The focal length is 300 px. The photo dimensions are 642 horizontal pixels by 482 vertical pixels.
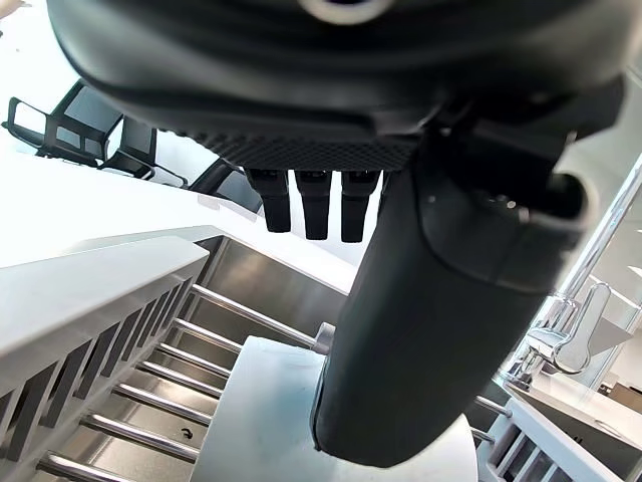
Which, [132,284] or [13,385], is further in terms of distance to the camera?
[132,284]

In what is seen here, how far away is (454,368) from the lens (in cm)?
6.3

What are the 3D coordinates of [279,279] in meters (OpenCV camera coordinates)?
(-0.070, 0.030, 0.375)

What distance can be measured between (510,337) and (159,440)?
0.152 m

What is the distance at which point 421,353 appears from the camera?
6.2cm

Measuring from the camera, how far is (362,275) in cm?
6.8

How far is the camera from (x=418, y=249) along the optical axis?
5.4cm

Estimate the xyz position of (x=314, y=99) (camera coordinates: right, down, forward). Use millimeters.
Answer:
(-3, -24, 46)

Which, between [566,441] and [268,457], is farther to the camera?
[566,441]

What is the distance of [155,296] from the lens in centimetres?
14.4

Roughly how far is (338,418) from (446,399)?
0.097 feet

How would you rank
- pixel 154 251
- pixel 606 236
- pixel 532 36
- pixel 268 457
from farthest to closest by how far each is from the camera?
pixel 606 236, pixel 154 251, pixel 268 457, pixel 532 36

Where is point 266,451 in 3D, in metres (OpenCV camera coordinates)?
(-0.025, 0.072, 0.110)

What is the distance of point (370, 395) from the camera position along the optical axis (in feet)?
0.234

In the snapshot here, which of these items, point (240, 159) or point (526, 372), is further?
point (526, 372)

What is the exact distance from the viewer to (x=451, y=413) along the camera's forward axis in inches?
2.78

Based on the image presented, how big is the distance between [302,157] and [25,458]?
12.2 cm

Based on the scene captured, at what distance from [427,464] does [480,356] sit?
10.2 centimetres

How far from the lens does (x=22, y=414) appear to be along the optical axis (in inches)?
3.21

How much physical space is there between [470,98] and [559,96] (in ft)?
0.041

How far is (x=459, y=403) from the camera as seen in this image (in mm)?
69

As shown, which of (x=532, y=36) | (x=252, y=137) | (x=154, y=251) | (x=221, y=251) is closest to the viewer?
(x=532, y=36)
